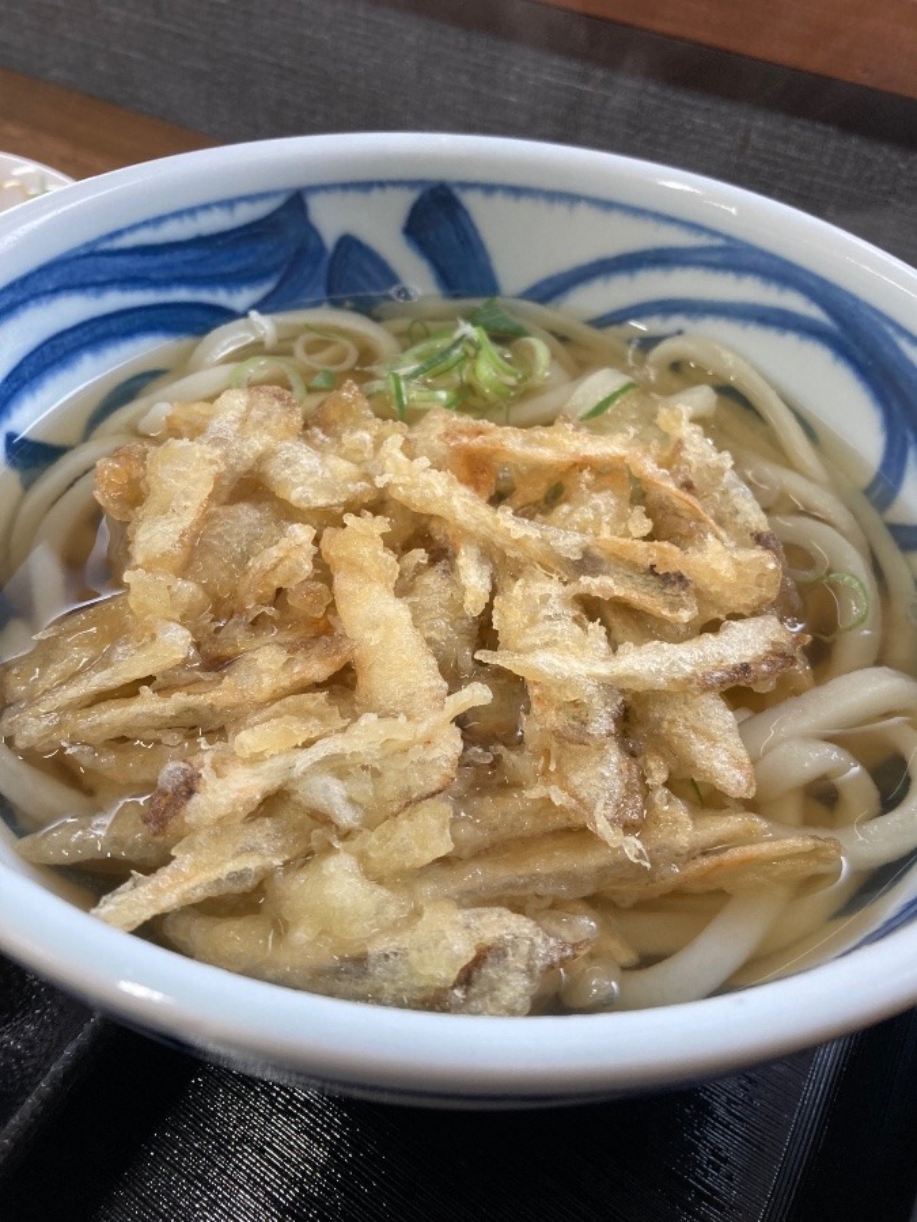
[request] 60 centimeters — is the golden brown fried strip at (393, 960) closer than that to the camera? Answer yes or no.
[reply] yes
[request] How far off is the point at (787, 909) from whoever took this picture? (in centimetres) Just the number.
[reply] 29.4
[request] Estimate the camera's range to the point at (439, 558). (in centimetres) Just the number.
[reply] 31.6
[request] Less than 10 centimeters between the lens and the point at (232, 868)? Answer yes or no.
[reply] no
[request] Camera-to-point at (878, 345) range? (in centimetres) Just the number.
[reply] 34.7
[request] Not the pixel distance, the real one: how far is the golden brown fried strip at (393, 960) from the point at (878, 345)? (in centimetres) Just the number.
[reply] 18.5
